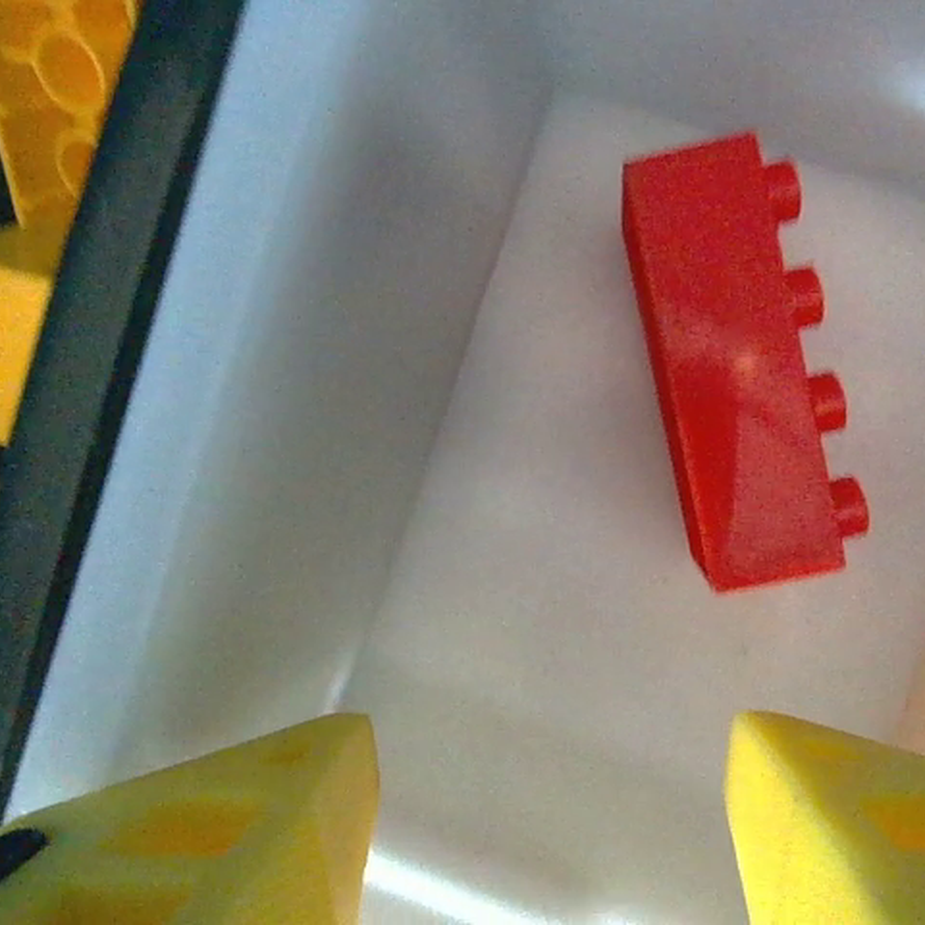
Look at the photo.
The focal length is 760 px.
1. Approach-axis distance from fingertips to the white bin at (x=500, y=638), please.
approx. 4.7 cm
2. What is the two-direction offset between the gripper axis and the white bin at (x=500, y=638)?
left by 0.9 cm, then down by 2.0 cm
